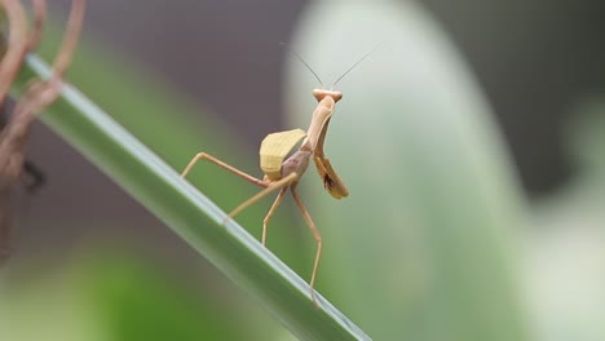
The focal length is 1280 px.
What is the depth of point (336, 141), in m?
0.229
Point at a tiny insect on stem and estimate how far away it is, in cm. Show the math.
Position in the image: (292, 164)
Opposite edges: (264, 244), (375, 48)
Apparent size = √((375 - 264)² + (244 - 48)²) = 225 px
Physical size ≈ 2.8 cm
Depth = focal length × physical size / apparent size = 1280 × 2.8 / 225 = 15.9 cm
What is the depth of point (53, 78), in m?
0.126
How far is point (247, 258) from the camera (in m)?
0.125
